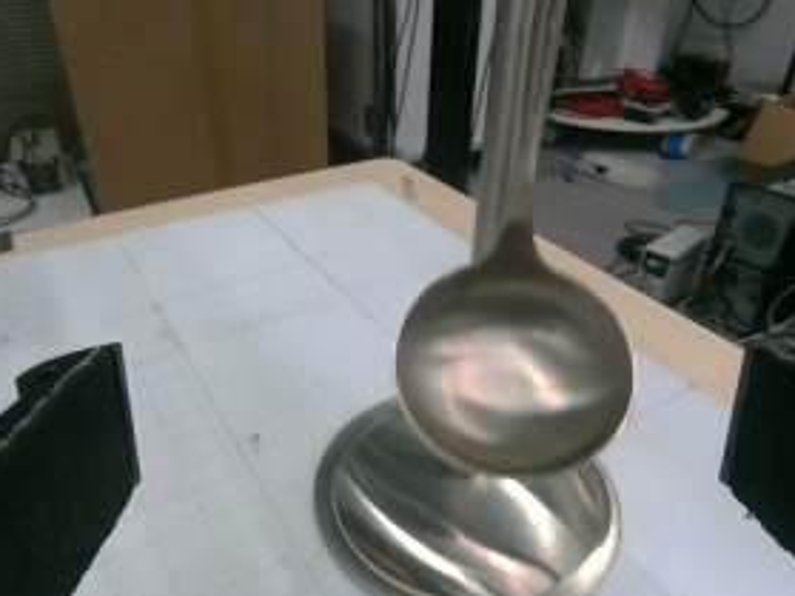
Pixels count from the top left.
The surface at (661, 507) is 0 cm above the work surface.
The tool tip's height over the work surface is 17 cm.
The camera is 23 cm above the work surface.
